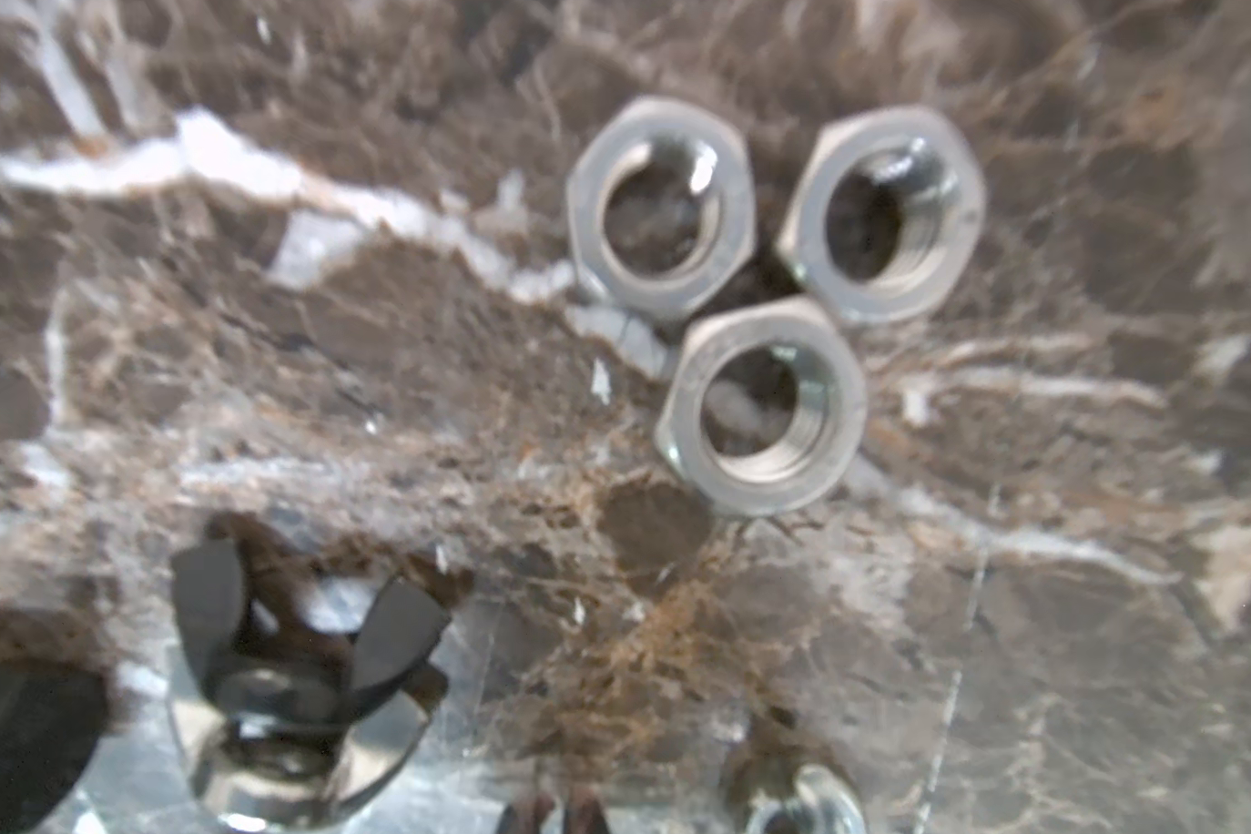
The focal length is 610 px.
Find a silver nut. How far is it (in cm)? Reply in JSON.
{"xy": [658, 127], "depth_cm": 6.8}
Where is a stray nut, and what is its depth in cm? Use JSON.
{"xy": [767, 483], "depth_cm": 7.6}
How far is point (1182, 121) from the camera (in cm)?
7.4
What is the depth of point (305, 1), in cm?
7.4
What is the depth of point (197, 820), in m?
0.105
